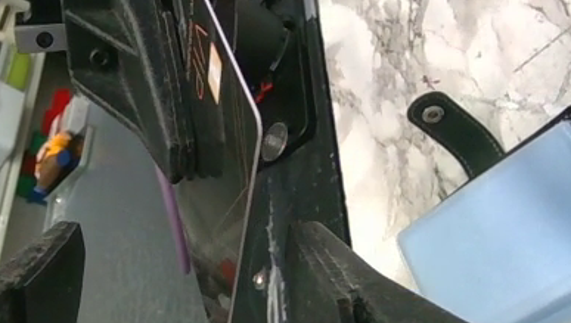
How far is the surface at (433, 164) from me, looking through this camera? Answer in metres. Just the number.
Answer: 0.348
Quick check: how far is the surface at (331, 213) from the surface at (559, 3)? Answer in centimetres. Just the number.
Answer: 17.0
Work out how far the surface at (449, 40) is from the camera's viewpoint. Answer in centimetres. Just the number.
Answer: 37.0
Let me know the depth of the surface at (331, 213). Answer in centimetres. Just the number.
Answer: 40.0
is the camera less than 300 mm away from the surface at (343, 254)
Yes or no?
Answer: yes
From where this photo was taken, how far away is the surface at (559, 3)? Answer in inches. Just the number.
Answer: 12.5
